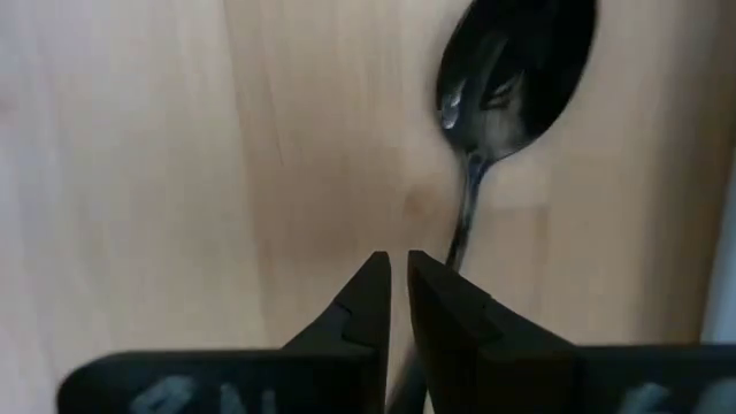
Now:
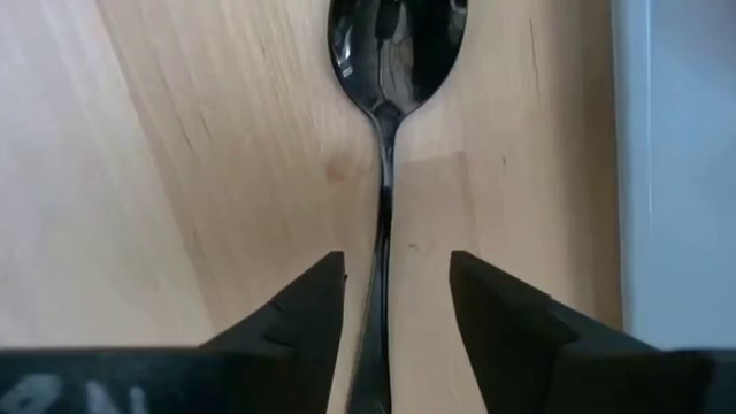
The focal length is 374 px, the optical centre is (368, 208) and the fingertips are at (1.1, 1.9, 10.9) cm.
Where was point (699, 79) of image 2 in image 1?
out of view
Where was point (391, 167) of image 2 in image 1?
[473, 204]
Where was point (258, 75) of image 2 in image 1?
[358, 96]
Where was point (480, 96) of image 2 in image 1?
[577, 151]
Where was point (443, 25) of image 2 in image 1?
[556, 78]
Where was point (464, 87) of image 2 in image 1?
[562, 140]
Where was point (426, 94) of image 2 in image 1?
[524, 141]
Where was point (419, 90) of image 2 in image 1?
[518, 136]
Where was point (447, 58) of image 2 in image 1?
[555, 108]
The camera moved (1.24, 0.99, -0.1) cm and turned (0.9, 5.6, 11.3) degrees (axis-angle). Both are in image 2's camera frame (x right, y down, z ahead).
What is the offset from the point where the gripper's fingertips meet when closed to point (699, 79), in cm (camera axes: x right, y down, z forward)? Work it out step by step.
Match in image 1: out of view, so can't triangulate
Depth ≈ 13.6 cm
Right of the camera ≈ 12.2 cm
Down from the camera ≈ -4.7 cm
From the fingertips = (right, down, depth) - fingertips = (12.2, -4.7, 13.6) - (1.1, 1.9, 10.9) = (11.1, -6.6, 2.7) cm
If I closed now, would that point be between the fingertips? no
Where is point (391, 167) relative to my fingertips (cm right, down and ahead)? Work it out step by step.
Match in image 1: (473, 204)
Lens distortion: small
With the camera's turn undone = (473, 204) rotated by (-0.9, -5.6, -11.3) degrees = (433, 193)
Disparity in x = 433 - 391 = 42 px
Pixels from centre = 433 - 368 = 65 px
Depth = (focal length · move right - pixels from centre · move ahead) / disparity = (374 · 1.24 - 65 · (-0.1)) / 42 = (463.76 - (-6.5)) / 42 = 470.26 / 42 = 11.2 cm
Right of the camera = (x - centre x) · depth / focal length = (391 - 368) · 11.2 / 374 = 0.7 cm
Down from the camera = (y - centre y) · depth / focal length = (167 - 208) · 11.2 / 374 = -1.2 cm
From the fingertips = (right, down, depth) - fingertips = (0.7, -1.2, 11.2) - (1.1, 1.9, 10.9) = (-0.4, -3.1, 0.3) cm
If I closed now, would that point be between the fingertips? no
